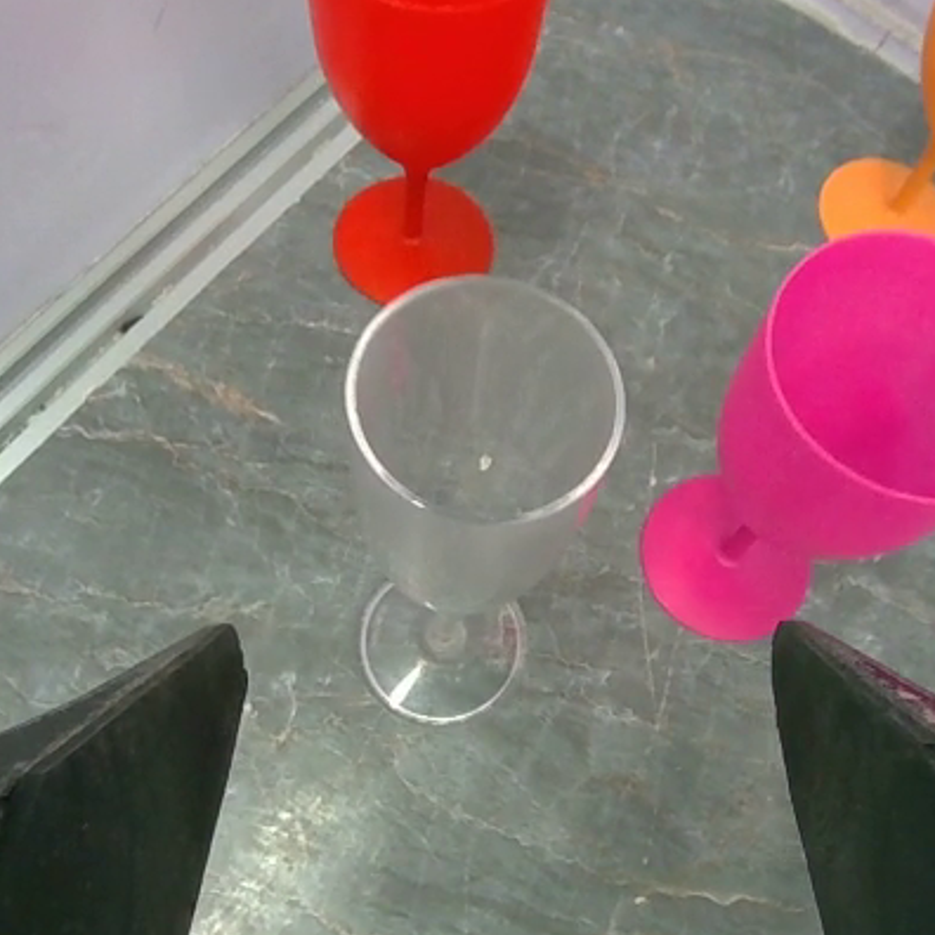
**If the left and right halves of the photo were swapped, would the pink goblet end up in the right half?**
No.

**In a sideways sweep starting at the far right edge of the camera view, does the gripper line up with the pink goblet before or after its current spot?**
Before.

